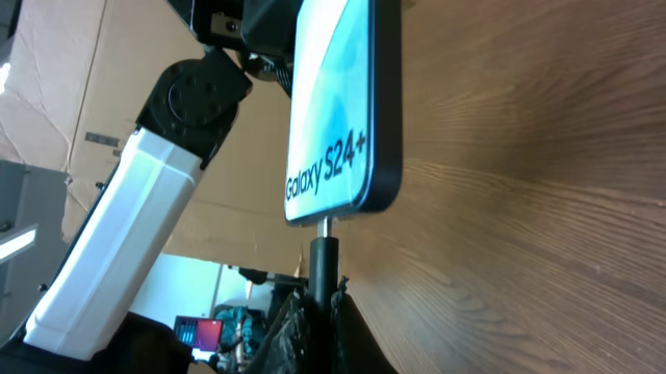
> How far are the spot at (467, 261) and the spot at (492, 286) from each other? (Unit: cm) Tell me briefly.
Looks like 5.4 cm.
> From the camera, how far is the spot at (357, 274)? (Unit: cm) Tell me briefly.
Depth: 79.8 cm.
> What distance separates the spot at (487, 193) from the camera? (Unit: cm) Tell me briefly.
I'd estimate 45.6 cm.
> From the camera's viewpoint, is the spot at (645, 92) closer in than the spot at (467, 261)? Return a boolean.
True
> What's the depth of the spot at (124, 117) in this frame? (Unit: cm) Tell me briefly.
The camera is 75.9 cm from the spot at (124, 117).
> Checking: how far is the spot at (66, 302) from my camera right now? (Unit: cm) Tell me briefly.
The spot at (66, 302) sits about 25.1 cm away.
